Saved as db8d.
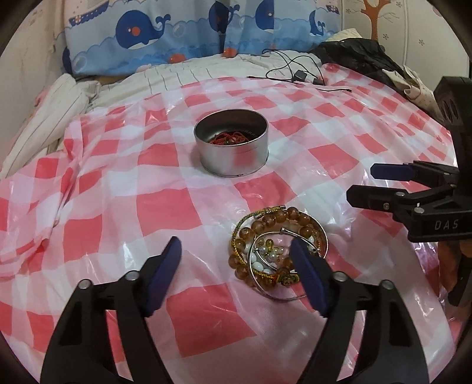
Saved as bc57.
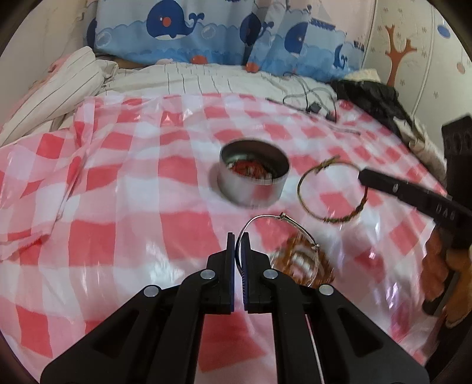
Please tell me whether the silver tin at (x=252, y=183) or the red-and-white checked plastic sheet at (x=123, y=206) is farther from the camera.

The silver tin.

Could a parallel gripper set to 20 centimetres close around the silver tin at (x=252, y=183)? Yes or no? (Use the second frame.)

Yes.

